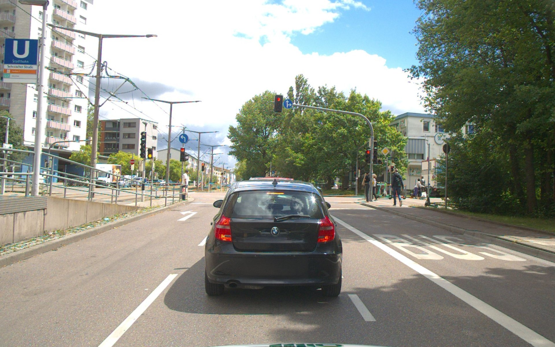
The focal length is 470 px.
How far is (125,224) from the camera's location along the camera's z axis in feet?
45.5

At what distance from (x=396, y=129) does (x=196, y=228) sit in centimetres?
5193

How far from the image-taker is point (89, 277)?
268 inches

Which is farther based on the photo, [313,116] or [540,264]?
[313,116]

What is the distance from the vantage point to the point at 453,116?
16.0 meters

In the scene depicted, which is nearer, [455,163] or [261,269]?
[261,269]

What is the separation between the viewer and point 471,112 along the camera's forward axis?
15.0 m

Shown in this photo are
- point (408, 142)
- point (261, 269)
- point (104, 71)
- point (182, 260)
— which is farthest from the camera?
point (408, 142)

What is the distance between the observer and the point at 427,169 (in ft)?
138

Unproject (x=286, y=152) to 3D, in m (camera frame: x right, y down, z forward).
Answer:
(0.61, -2.57, 70.50)

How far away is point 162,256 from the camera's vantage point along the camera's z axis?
28.6ft

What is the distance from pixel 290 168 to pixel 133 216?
2083 inches

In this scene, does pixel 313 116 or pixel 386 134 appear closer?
pixel 386 134

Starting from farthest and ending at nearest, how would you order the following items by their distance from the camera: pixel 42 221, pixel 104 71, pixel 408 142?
pixel 408 142 > pixel 104 71 > pixel 42 221

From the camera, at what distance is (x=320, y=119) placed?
200ft

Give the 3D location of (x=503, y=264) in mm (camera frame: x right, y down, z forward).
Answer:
(3994, 1611, 8429)

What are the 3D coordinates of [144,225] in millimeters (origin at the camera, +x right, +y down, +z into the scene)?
(-4051, 1547, 13804)

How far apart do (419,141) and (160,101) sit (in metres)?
33.8

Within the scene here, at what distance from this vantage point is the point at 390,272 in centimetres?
757

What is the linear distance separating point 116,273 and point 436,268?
205 inches

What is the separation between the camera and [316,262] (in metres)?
5.29

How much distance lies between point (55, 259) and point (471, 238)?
9.93 meters

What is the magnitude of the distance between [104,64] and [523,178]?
78.5ft
